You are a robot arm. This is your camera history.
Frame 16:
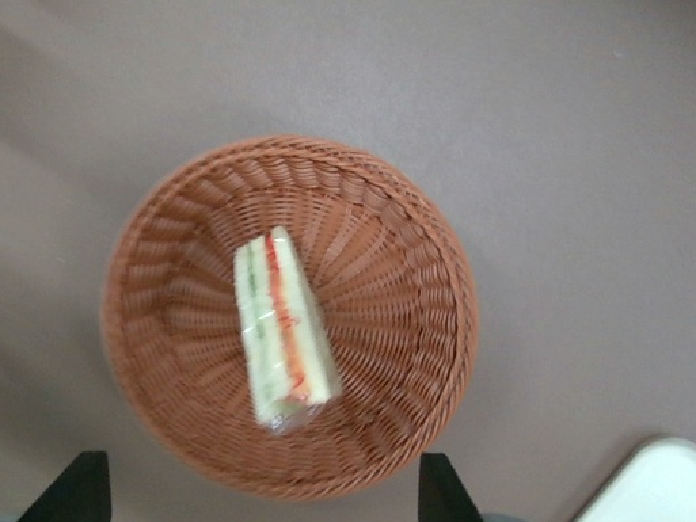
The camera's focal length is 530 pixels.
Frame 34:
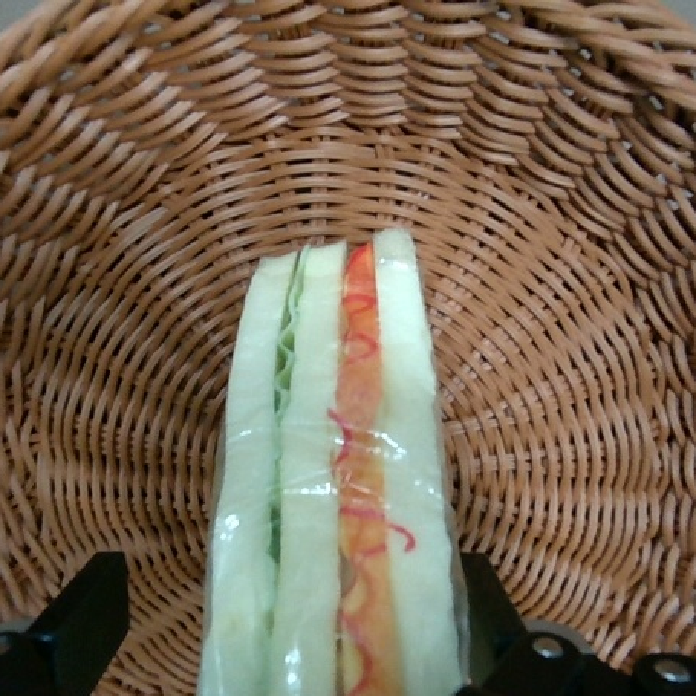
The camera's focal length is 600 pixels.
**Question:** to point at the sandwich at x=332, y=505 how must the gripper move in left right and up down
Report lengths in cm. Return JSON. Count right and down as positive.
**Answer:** {"right_cm": 1.0, "down_cm": -3.2}

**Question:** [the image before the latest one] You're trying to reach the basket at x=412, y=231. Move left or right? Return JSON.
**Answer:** {"result": "right"}

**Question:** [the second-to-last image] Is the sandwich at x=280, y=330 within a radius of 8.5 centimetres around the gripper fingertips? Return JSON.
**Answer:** {"result": false}

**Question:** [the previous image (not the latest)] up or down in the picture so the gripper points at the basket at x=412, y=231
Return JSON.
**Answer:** {"result": "up"}

